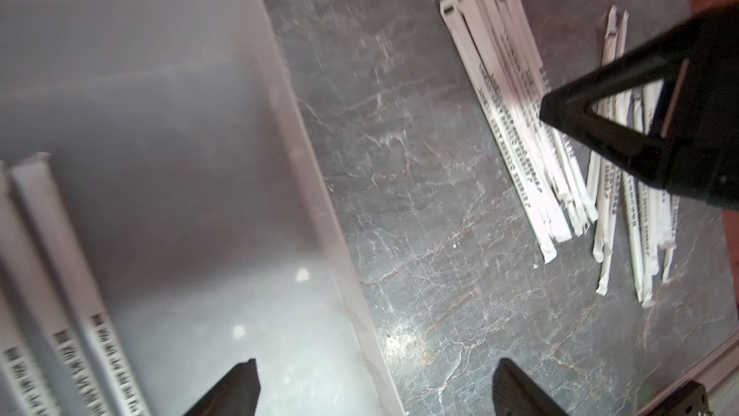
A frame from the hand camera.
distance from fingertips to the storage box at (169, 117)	0.174 m
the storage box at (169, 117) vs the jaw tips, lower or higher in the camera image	higher
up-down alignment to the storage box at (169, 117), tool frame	up: 0.060 m
